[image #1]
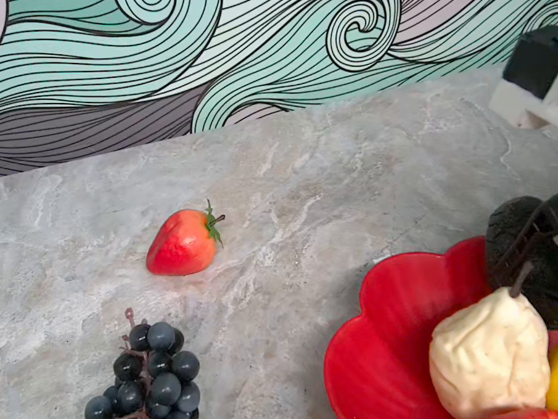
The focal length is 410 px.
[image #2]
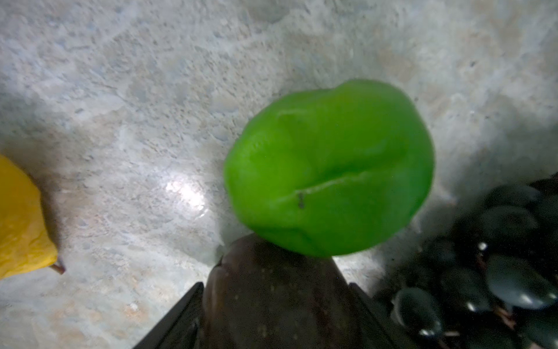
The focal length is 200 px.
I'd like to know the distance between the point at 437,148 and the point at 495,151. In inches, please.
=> 1.2 inches.
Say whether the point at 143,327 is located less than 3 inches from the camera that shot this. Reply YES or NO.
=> NO.
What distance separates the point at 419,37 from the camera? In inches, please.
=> 3.2 inches.
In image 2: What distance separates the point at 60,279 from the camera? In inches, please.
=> 4.2 inches.
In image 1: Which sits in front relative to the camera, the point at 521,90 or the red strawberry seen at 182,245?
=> The point at 521,90.
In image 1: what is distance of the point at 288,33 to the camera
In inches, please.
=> 23.4 inches.
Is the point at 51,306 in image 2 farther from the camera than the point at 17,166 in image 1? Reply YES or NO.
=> NO.
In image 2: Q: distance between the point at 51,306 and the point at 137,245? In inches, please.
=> 2.7 inches.
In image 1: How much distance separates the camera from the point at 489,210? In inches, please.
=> 17.7 inches.
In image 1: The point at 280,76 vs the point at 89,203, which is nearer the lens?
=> The point at 89,203.
